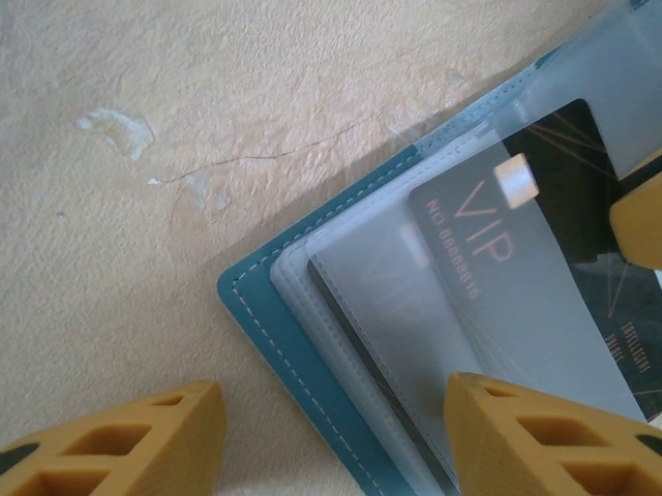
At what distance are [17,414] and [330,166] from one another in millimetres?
89

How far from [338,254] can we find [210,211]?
0.103 feet

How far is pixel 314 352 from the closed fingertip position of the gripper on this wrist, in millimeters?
10

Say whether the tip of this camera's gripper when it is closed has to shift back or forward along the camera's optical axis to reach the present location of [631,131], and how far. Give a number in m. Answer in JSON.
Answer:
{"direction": "forward", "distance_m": 0.018}

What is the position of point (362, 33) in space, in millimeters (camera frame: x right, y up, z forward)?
(9, 53, 100)

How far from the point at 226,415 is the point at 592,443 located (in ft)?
0.24

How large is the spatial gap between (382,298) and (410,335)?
1.1 cm

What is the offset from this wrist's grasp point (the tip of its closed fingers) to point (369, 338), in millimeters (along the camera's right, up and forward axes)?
(9, 12, 3)

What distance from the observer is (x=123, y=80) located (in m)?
0.09

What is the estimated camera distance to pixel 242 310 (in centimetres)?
9.2

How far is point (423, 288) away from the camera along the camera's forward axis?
0.10 metres

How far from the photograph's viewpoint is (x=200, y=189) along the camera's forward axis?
93 mm

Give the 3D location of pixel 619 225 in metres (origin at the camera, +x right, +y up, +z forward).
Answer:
(0.070, 0.005, 0.096)

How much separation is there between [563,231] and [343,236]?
0.06 metres

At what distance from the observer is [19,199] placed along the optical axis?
8.5cm

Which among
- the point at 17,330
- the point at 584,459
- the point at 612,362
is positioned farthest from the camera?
the point at 612,362

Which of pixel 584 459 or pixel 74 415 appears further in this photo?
pixel 74 415

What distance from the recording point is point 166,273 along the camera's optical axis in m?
0.09

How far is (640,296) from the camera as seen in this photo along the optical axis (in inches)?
4.25

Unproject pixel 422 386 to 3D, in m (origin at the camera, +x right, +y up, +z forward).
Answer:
(0.023, -0.035, 0.098)

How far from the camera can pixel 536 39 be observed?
0.11 m

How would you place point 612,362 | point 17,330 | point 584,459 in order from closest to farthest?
1. point 584,459
2. point 17,330
3. point 612,362

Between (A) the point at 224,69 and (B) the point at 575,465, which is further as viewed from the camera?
(A) the point at 224,69

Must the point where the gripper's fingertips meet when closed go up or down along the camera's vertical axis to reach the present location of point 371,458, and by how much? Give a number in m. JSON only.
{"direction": "down", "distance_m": 0.018}

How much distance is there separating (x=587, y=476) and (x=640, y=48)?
116 millimetres

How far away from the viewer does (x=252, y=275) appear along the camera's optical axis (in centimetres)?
9.2
